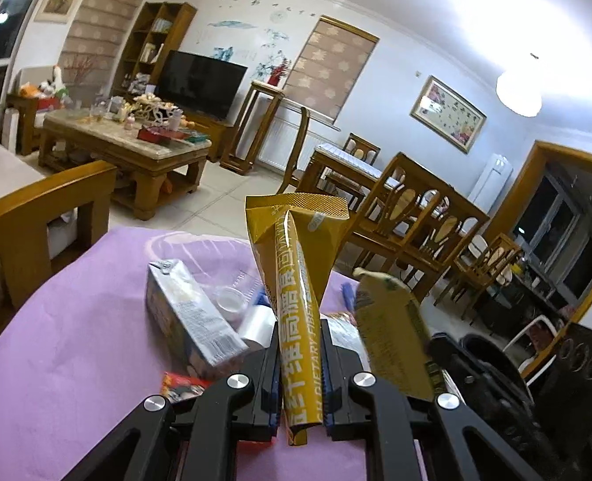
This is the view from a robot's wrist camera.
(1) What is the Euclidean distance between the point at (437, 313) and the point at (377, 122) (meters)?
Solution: It's about 2.36 meters.
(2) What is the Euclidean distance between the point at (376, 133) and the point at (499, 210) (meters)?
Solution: It's about 1.97 meters.
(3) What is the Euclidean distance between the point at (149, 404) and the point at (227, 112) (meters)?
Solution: It's about 3.39 meters.
